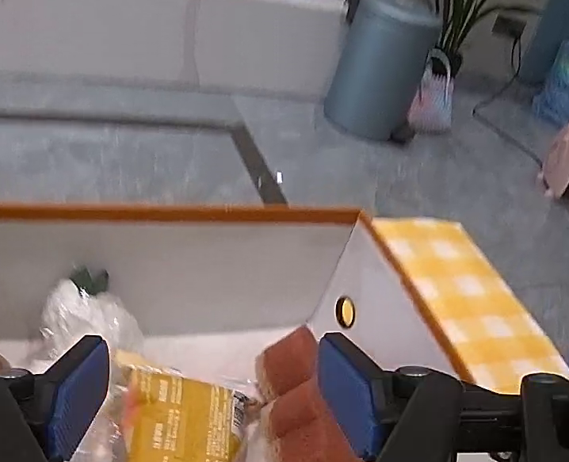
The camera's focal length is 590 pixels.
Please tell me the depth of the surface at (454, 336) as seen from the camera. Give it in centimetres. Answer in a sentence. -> The surface at (454, 336) has a depth from the camera of 50.2 cm.
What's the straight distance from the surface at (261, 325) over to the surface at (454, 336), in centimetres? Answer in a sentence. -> The direct distance between the surface at (261, 325) and the surface at (454, 336) works out to 18.1 cm.
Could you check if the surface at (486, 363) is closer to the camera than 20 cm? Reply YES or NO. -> NO.
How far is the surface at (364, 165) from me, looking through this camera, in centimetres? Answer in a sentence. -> The z-distance from the camera to the surface at (364, 165) is 157.2 cm.
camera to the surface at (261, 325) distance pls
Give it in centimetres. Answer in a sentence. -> The camera sees the surface at (261, 325) at a depth of 43.7 cm.
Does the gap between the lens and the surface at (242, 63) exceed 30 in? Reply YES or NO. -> YES.
